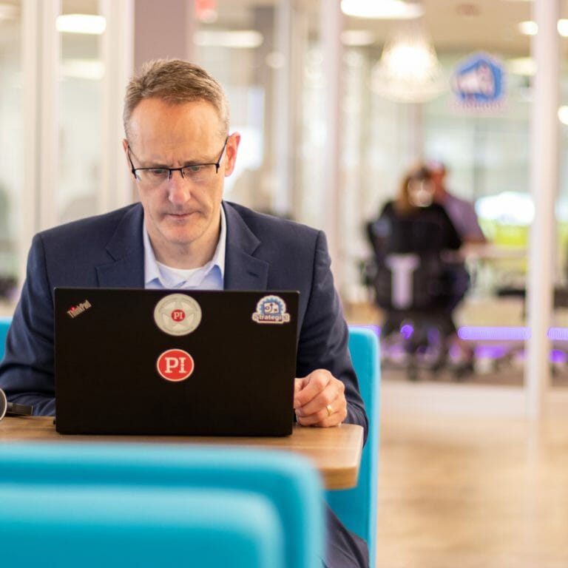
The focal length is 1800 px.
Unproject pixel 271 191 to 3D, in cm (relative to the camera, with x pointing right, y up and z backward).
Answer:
(-11, 79, -1546)

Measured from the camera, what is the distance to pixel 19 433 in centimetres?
269

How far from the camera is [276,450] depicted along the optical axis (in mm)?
2490

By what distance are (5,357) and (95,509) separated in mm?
1941

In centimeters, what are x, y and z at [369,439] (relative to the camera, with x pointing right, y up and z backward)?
(17, -31, -354)

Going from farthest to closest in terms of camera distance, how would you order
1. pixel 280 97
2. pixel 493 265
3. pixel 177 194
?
1. pixel 280 97
2. pixel 493 265
3. pixel 177 194

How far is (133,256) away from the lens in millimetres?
3340

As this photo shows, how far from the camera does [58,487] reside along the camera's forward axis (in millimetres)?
1478

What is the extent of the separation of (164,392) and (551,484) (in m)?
5.71

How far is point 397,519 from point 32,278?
3846 millimetres

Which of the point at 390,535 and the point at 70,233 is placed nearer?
the point at 70,233

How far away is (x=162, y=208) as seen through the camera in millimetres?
3217

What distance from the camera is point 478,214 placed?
13.1m

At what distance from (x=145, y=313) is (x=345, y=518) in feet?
3.81

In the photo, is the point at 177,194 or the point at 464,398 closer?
the point at 177,194

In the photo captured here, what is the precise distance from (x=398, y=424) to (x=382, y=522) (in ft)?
12.9

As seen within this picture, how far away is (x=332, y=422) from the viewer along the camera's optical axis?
2.87m

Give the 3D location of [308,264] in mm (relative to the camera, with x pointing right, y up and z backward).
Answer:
(48, 38, -3460)

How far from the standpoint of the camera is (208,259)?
3.41m

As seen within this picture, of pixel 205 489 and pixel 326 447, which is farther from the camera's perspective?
pixel 326 447

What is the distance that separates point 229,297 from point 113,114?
407 centimetres

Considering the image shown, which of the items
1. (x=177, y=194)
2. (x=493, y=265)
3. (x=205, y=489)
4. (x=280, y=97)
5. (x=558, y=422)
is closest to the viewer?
(x=205, y=489)

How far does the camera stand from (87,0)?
6392 millimetres
